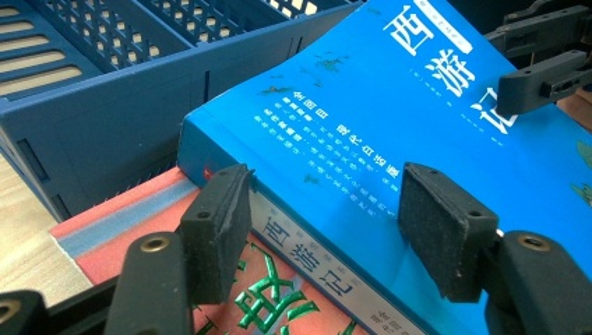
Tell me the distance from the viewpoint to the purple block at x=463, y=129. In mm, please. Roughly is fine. Not in frame.
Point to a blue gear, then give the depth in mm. Not in view.
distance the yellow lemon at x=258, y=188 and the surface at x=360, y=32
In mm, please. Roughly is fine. Not found.
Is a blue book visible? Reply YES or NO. YES.
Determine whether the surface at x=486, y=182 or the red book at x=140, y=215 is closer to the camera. red book at x=140, y=215
